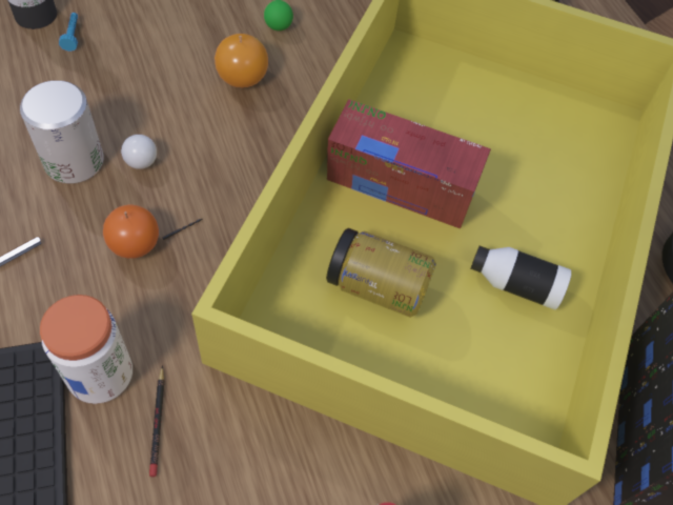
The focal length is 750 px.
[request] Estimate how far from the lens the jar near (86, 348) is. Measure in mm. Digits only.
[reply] 685
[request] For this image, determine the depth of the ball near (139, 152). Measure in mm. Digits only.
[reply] 915
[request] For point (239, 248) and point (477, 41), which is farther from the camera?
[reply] point (477, 41)
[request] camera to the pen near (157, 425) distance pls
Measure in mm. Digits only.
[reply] 771
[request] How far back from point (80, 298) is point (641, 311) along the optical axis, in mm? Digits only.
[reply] 179
